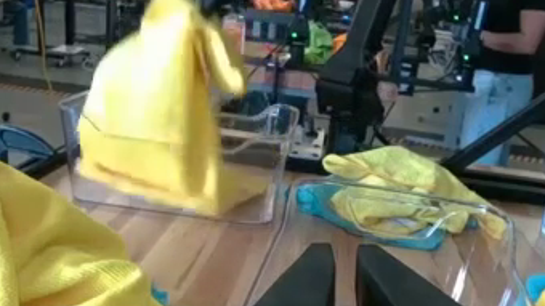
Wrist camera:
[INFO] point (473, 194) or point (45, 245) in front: Point (45, 245)
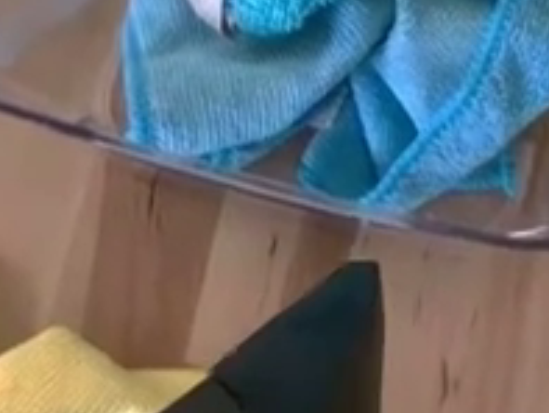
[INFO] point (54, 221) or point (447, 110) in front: Point (447, 110)
